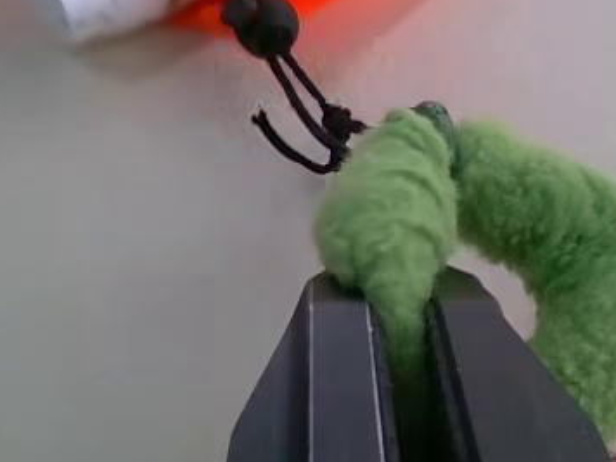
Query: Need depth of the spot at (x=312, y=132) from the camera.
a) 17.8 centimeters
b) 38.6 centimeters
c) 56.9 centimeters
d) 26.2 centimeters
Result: a
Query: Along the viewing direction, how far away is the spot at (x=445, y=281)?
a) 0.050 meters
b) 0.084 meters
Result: b
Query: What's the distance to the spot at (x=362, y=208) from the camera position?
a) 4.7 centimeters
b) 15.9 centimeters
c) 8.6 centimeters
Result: c
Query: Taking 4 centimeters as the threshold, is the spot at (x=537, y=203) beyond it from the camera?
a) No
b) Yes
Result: b
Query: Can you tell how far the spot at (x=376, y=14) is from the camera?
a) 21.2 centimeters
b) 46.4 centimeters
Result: a
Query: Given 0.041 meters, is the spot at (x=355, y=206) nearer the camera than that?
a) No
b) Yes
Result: a
